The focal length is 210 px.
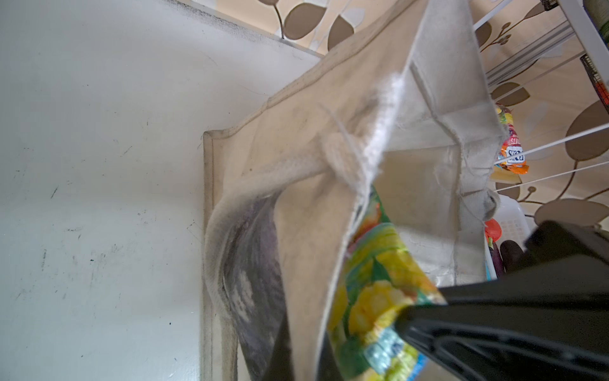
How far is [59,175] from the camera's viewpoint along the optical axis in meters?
0.25

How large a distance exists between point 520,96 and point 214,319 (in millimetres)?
993

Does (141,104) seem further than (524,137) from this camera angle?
No

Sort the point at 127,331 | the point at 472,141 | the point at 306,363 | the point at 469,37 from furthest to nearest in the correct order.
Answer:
the point at 127,331 → the point at 472,141 → the point at 469,37 → the point at 306,363

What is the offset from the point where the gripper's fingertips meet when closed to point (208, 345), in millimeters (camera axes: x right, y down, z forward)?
(-119, 131, 170)

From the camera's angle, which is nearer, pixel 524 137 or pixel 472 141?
pixel 472 141

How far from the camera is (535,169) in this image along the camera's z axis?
2.079ft

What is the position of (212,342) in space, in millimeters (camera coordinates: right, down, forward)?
(-115, 180, 267)

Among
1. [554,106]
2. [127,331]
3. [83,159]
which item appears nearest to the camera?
[127,331]

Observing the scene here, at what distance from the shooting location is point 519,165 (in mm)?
472

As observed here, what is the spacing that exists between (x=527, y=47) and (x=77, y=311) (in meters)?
1.09

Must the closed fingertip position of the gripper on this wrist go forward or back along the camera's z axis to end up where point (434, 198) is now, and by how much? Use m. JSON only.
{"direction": "forward", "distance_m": 0.149}

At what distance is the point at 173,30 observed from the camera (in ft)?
1.21

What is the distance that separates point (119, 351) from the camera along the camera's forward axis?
0.750ft

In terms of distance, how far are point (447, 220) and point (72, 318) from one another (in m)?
0.42

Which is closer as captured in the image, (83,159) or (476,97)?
(476,97)

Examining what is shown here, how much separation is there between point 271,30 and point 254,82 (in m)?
0.15

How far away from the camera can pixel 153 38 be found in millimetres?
348

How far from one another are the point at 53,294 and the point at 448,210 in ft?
1.42

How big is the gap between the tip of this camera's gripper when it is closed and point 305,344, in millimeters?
28

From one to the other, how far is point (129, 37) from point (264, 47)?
23.6 cm

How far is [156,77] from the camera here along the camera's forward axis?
33.2 centimetres

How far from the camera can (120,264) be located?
0.816 feet

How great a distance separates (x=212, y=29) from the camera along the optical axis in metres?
0.41

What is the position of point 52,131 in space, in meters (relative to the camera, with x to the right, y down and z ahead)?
(-0.303, -0.066, 0.255)

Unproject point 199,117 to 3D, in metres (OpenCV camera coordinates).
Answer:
(-0.170, -0.110, 0.346)

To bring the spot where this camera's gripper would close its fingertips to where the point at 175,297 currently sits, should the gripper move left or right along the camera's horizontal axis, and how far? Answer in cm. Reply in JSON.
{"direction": "left", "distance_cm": 15.9}
